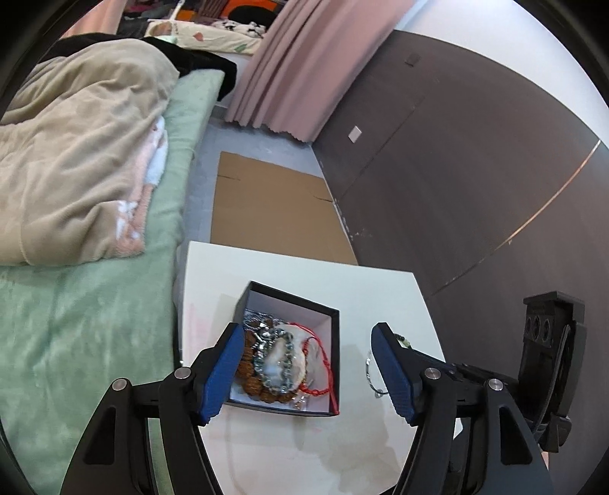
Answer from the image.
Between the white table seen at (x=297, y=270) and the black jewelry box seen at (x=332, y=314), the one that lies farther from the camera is the white table.
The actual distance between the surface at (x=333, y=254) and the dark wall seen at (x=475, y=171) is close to 72.8 cm.
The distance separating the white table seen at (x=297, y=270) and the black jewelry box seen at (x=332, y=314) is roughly 10.5 cm.
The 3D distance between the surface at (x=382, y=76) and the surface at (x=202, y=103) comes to 114.6 cm.
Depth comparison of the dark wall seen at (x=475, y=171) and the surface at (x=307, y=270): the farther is the dark wall seen at (x=475, y=171).
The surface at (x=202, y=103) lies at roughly 51.7 cm from the camera.
